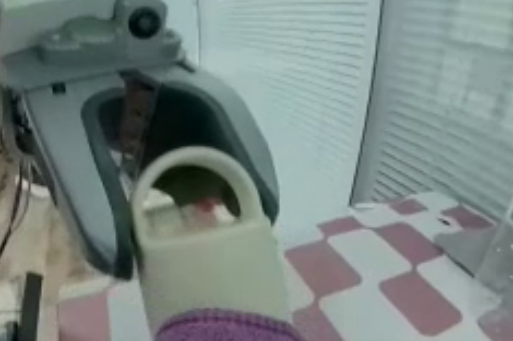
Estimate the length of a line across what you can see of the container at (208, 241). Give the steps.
True size ~ 4.9 cm
Opposite edges: (138, 245), (274, 229)
Size in pixels = sqrt((274 - 138)**2 + (245 - 229)**2) = 137 px
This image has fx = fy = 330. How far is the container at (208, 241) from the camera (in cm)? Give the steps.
Depth = focal length * true size / size in pixels = 330 * 4.9 / 137 = 11.8 cm
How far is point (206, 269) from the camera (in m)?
0.111
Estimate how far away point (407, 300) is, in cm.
32.2
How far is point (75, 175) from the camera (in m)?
0.119
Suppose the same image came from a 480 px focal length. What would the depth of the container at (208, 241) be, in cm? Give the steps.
Depth = focal length * true size / size in pixels = 480 * 4.9 / 137 = 17.2 cm
